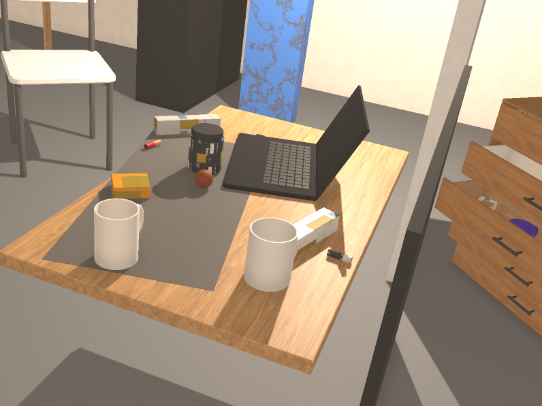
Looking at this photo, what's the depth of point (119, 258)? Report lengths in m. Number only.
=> 1.11
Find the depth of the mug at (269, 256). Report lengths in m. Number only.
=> 1.08
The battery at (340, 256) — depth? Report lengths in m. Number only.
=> 1.24
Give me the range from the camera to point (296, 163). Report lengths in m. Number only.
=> 1.60
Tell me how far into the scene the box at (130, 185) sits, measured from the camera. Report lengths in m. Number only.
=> 1.35
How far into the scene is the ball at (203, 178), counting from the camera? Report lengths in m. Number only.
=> 1.42
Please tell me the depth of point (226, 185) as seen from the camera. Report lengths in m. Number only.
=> 1.45
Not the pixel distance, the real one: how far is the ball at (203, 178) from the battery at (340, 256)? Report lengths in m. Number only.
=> 0.38
